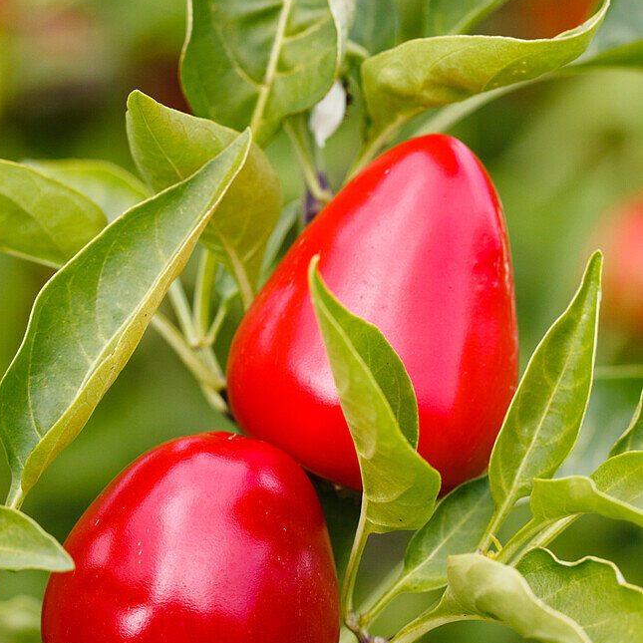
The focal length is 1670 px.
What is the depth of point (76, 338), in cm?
22.4
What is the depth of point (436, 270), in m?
0.23
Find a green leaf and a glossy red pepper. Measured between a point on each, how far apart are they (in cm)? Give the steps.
Green leaf: at (99, 317), depth ≈ 22.3 cm
Glossy red pepper: at (412, 297), depth ≈ 22.9 cm
Difference in the image plane ≈ 4.2 cm
Depth difference = 22.9 - 22.3 = 0.6 cm
Distance = √(difference in the image plane² + depth difference²) = √(4.2² + 0.6²) = 4.2 cm
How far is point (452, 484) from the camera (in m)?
0.25
